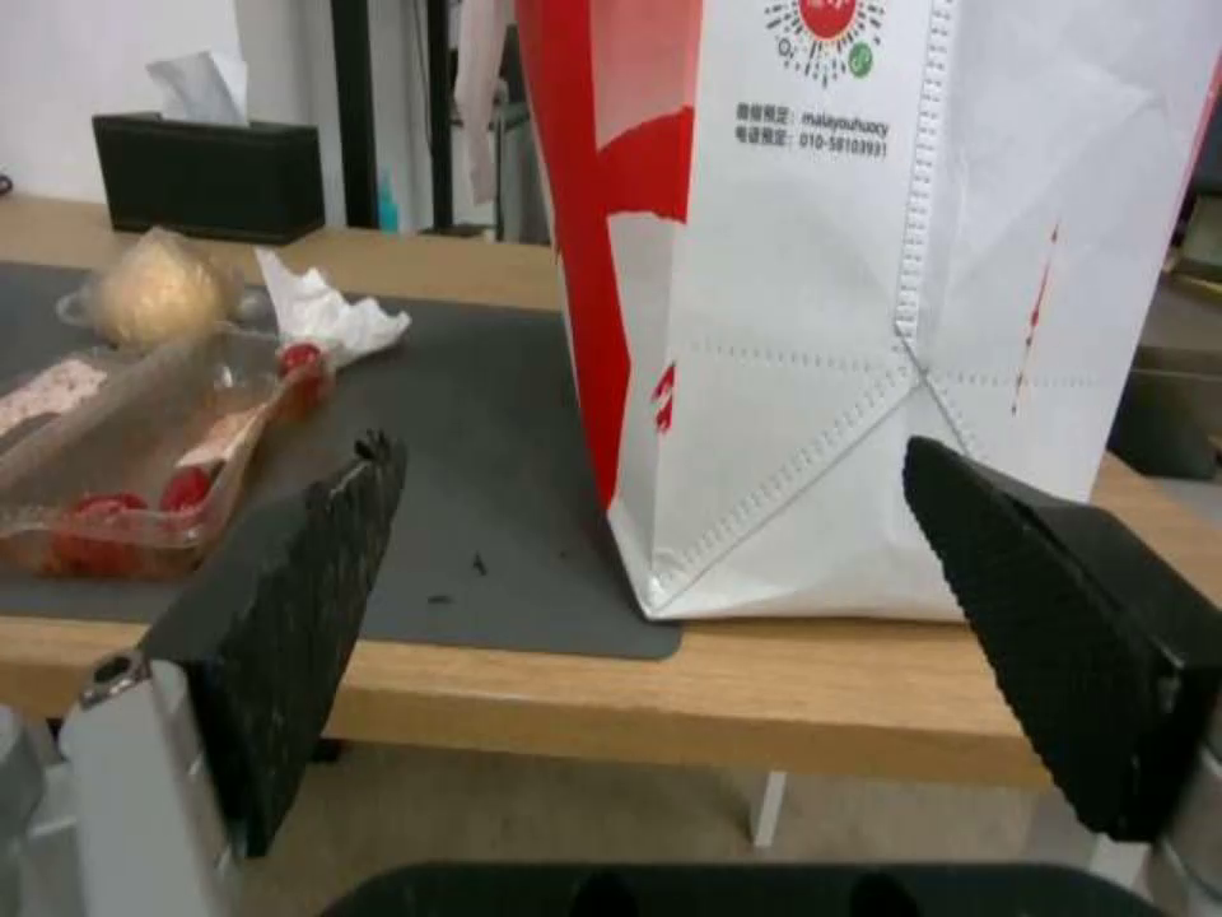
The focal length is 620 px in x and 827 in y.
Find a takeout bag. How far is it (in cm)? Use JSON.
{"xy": [854, 227], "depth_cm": 24.8}
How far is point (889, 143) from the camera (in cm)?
24.1
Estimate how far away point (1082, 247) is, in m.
0.254
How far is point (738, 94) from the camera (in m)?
0.236
